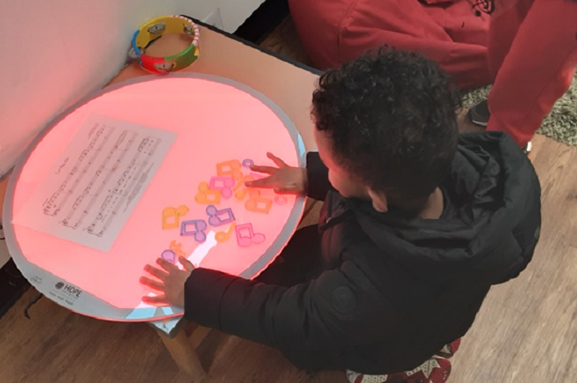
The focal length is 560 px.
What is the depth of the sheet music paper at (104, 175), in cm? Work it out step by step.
Edges: (131, 122), (59, 238)
Physical size ≈ 25.1 cm
Size in pixels = √((131 - 59)² + (238 - 122)²) = 137 px
Distance from the camera = focal length · physical size / size in pixels = 560 · 25.1 / 137 = 102.6 cm
